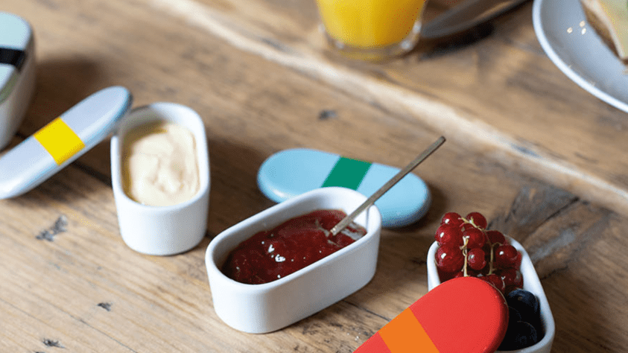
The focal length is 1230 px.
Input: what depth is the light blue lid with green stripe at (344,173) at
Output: around 594 millimeters
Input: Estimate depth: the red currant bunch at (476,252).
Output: around 531 millimeters
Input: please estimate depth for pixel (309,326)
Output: around 554 millimeters
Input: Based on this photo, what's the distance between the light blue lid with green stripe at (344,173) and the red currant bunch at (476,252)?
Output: around 90 millimeters
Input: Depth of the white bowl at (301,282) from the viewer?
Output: around 534 millimeters
